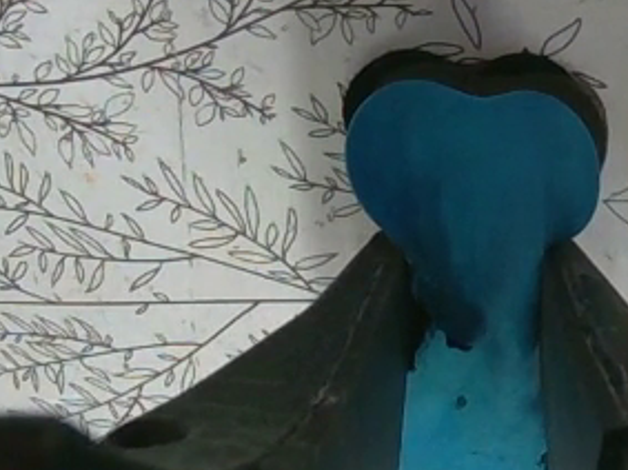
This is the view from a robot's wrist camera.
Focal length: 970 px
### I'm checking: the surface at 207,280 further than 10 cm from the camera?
Yes.

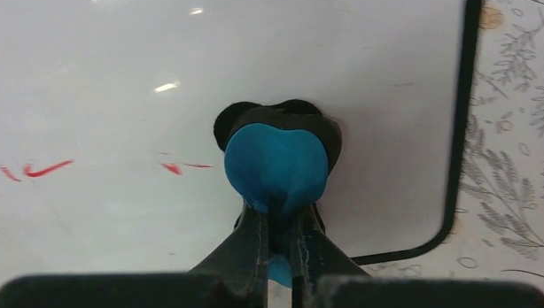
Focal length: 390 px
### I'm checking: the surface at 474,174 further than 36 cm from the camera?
No.

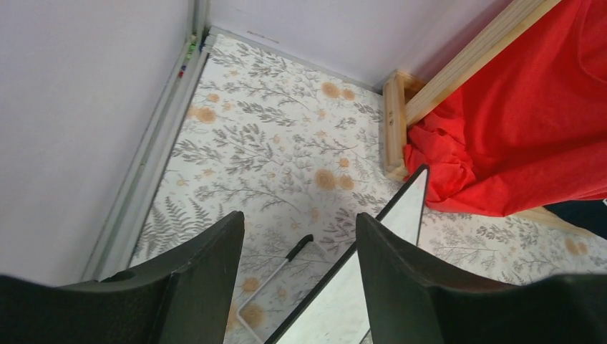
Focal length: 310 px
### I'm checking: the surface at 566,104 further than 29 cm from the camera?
Yes.

